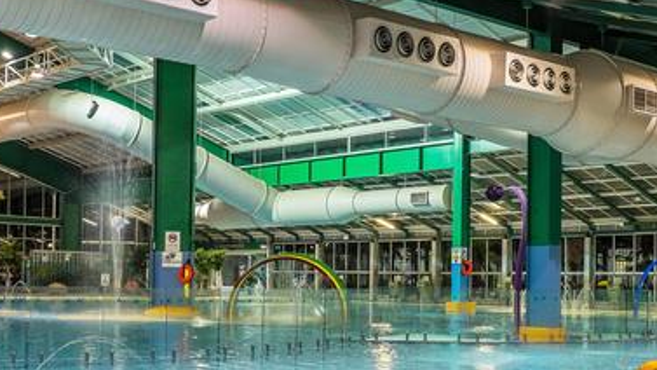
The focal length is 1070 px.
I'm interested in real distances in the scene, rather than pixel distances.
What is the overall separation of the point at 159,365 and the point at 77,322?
998 centimetres

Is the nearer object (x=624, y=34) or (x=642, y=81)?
(x=642, y=81)

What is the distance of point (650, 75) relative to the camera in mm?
18227

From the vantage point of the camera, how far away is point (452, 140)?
1432 inches

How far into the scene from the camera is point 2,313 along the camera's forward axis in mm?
28634

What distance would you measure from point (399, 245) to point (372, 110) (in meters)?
14.7

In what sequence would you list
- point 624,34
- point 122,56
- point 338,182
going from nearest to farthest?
point 624,34, point 122,56, point 338,182

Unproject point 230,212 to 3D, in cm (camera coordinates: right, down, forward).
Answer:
(-421, 116, 4580)

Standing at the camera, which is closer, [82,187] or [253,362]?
[253,362]

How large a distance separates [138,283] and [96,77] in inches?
352

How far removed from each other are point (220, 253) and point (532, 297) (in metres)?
26.2

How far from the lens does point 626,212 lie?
42.4m

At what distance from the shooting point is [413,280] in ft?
167

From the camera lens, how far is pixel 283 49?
13795 mm

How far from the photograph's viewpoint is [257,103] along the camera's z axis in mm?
39222

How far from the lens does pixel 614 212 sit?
1680 inches

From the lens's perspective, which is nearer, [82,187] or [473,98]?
[473,98]

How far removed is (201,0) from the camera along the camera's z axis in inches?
504

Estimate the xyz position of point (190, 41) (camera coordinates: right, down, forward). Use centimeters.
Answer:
(-170, -177, 1312)

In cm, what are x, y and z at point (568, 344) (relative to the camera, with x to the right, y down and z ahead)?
(467, 310, 2084)

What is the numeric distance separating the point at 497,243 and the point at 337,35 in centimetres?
3510

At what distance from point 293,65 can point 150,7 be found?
236cm

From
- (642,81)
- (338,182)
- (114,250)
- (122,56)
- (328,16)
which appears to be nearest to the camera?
(328,16)
